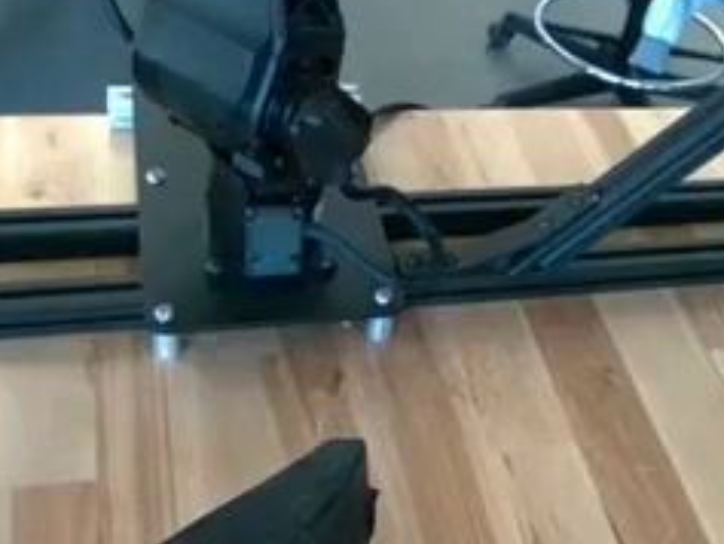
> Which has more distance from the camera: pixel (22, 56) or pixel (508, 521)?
pixel (22, 56)
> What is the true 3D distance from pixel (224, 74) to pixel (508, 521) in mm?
approximately 231 mm
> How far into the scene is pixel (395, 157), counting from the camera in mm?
approximately 640 mm
